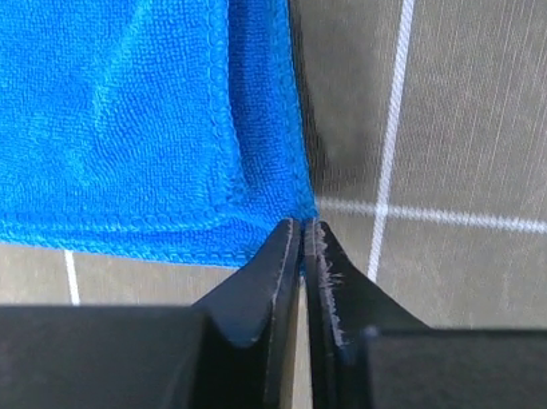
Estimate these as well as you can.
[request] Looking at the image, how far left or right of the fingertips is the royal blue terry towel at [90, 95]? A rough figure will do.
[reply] 6 centimetres left
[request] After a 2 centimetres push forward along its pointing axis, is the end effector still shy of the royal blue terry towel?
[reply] yep
